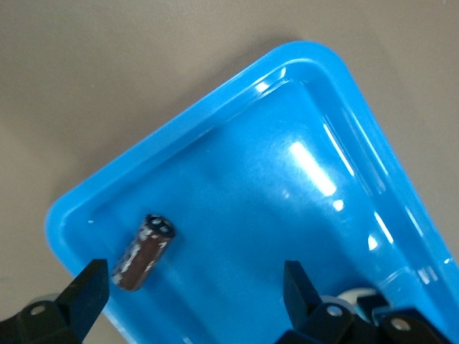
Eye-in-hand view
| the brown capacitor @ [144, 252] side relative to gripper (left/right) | Left |
